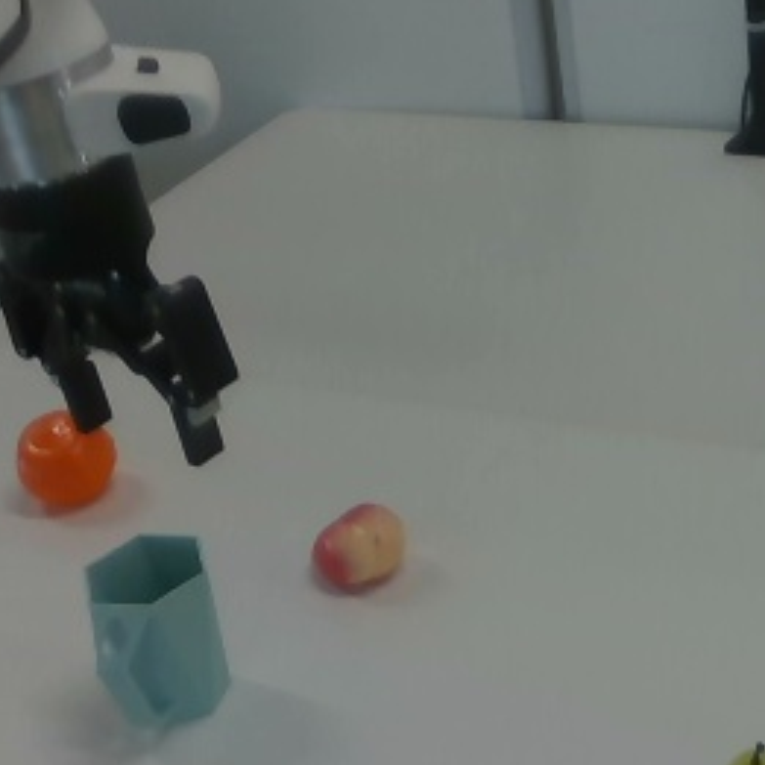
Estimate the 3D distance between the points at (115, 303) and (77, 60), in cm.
12.4
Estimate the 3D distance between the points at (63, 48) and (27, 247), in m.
0.101
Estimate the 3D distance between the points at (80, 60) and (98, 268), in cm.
10.2
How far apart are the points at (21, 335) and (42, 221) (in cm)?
12.4
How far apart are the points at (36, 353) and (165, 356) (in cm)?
10.5
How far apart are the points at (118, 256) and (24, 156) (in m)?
0.069
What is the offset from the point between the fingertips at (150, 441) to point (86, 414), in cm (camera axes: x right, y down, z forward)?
-3.9, -1.5, 1.7
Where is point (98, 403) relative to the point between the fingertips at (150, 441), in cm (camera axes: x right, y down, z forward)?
-3.4, -2.2, 2.1
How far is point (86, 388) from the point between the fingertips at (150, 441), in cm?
5.0
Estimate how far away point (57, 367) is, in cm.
96.2
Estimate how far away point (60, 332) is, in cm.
93.0
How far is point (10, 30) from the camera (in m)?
0.770
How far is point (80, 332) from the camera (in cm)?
92.9
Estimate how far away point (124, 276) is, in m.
0.884
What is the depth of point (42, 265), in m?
0.871
